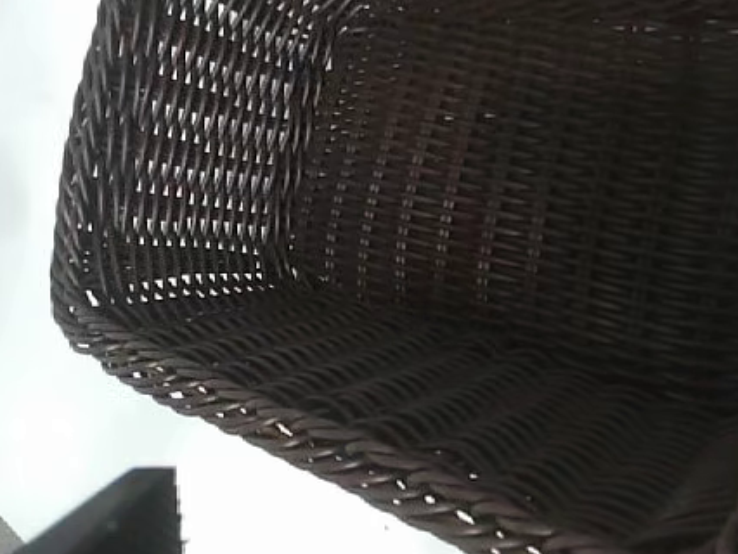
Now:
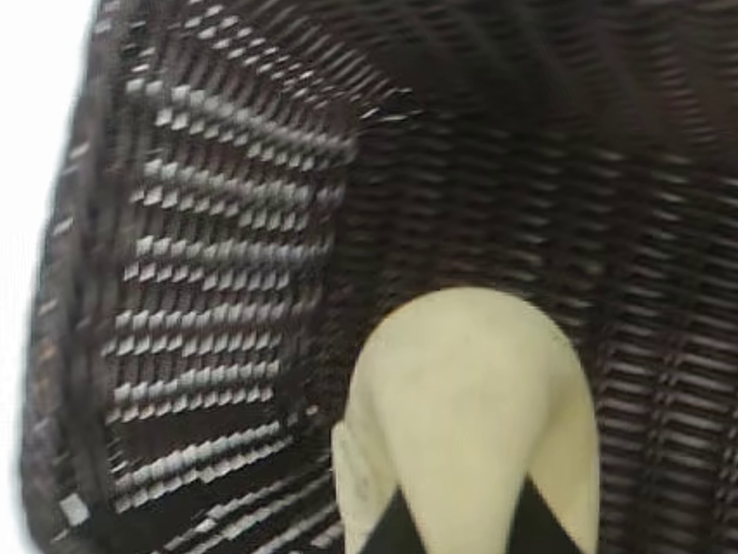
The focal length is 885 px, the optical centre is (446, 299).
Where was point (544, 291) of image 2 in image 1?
[460, 139]
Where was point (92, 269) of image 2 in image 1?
[110, 118]
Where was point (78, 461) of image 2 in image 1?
[94, 266]
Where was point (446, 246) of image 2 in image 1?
[391, 118]
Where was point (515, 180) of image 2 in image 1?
[441, 58]
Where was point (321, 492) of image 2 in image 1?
[286, 308]
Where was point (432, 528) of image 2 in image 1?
moved
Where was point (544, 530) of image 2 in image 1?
on the gripper
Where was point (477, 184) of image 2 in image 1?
[414, 66]
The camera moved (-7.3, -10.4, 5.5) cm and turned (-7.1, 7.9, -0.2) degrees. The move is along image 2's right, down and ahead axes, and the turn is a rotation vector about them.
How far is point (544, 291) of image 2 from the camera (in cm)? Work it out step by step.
Match in image 1: (460, 139)
Lens distortion: small
With the camera's turn undone = (460, 139) rotated by (7.1, -7.9, 0.2) degrees = (337, 21)
Parallax in y = 21 - 291 = -270 px
Pixels from centre = 21 - 299 = -278 px
Depth = (focal length * move down - pixels from centre * move ahead) / parallax = (885 * (-10.4) - (-278) * 5.5) / (-270) = (-9204 - (-1529)) / (-270) = -7675 / (-270) = 28.4 cm
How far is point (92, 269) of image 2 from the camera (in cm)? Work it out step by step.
Match in image 1: (110, 118)
Lens distortion: small
With the camera's turn undone = (110, 118) rotated by (7.1, -7.9, 0.2) degrees = (-53, -18)
Parallax in y = -18 - 269 = -287 px
Pixels from centre = -18 - 299 = -317 px
Depth = (focal length * move down - pixels from centre * move ahead) / parallax = (885 * (-10.4) - (-317) * 5.5) / (-287) = (-9204 - (-1743.5)) / (-287) = -7460.5 / (-287) = 26.0 cm
